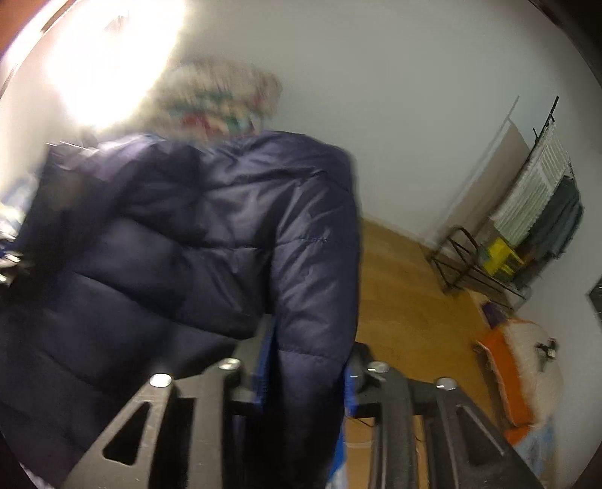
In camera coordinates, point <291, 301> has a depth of 10.5 centimeters.
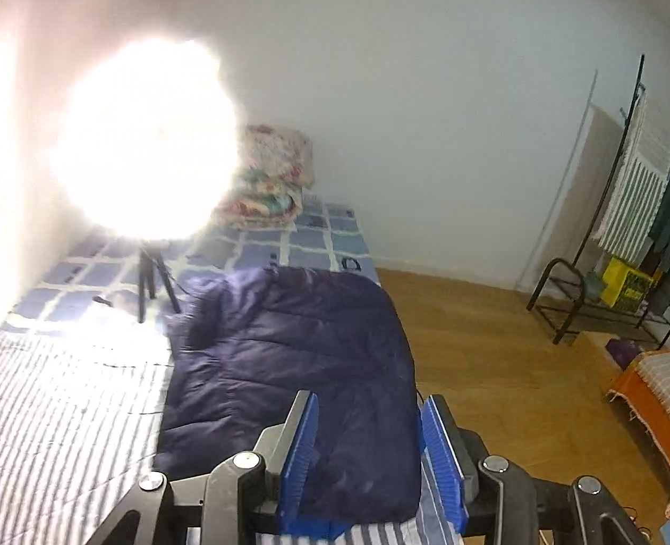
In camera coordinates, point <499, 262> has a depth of 191.0 centimeters.
